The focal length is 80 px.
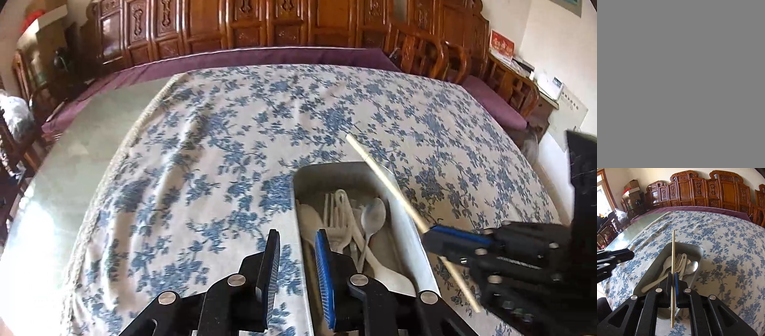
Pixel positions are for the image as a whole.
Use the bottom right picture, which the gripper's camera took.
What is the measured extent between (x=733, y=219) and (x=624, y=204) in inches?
81.96

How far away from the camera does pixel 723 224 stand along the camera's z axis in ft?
1.296

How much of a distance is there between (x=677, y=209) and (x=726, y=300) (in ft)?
4.023

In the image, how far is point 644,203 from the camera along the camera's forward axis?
1.520 metres

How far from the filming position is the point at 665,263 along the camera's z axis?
0.249 metres

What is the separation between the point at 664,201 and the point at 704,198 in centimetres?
78.2

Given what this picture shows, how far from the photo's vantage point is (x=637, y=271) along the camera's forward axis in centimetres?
26.7

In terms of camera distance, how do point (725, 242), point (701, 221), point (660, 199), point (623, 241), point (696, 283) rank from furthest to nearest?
point (660, 199), point (623, 241), point (701, 221), point (725, 242), point (696, 283)

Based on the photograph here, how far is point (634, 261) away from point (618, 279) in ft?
0.367

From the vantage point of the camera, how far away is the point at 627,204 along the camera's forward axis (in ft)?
4.332

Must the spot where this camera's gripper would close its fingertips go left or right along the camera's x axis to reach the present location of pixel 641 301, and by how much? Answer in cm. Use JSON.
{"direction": "left", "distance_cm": 2.7}

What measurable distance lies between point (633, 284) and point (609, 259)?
17.9 cm

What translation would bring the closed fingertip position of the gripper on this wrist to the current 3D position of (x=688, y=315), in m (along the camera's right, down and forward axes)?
(0.035, 0.110, 0.020)

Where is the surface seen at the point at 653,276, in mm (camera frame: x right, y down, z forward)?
(-82, 73, 219)

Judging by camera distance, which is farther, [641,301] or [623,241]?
[623,241]

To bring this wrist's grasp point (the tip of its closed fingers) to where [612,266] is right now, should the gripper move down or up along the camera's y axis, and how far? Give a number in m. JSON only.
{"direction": "up", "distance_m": 0.021}

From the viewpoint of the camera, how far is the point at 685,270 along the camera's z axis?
233mm

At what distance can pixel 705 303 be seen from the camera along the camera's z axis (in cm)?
6.5

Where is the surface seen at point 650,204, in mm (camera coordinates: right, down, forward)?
(-697, -1130, 1539)

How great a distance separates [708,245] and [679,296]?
0.259 metres

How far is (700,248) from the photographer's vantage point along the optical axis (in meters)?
0.221

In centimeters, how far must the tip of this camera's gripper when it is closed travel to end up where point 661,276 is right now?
11.7

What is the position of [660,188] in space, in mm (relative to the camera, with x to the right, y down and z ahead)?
(-369, -1297, 1189)

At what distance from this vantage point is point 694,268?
0.218 meters

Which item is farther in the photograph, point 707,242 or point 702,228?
point 702,228

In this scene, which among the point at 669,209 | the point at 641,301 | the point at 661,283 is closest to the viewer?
the point at 641,301

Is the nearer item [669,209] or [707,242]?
[707,242]
